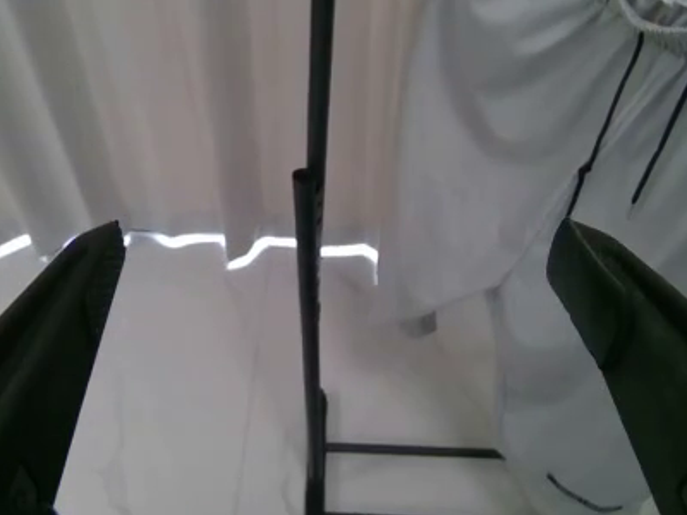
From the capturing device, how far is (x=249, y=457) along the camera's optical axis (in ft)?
3.764

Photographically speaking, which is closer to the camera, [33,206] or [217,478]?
[217,478]

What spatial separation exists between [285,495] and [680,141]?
3.032 ft

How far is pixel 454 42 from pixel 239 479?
91.0 cm

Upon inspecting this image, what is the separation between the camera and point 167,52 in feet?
3.902

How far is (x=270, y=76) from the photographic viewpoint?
4.042 feet

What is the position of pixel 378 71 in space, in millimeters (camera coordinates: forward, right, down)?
(1194, 71, -396)

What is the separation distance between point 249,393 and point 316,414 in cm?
37.5

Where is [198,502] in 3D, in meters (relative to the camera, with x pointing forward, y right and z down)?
(1.070, -0.287, 0.482)

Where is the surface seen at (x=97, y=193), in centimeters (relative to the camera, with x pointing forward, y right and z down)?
(142.8, -66.0, -17.1)

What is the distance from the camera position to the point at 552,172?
604 millimetres

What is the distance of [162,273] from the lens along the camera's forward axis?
1498mm

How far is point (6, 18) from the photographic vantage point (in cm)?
108.8

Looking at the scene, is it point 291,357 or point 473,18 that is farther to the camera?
point 291,357

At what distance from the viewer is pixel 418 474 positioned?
3.672 feet

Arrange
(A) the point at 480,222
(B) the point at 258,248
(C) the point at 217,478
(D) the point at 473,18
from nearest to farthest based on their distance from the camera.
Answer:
(D) the point at 473,18
(A) the point at 480,222
(C) the point at 217,478
(B) the point at 258,248

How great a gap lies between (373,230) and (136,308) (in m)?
0.661

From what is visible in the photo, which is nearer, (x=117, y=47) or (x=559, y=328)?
(x=559, y=328)

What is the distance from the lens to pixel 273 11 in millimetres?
1128

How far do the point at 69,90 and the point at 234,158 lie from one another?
1.340ft

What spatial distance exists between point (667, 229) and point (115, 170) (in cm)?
127.6

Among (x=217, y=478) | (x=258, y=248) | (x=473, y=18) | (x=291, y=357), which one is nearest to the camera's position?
(x=473, y=18)

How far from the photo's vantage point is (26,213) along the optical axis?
1.421 metres
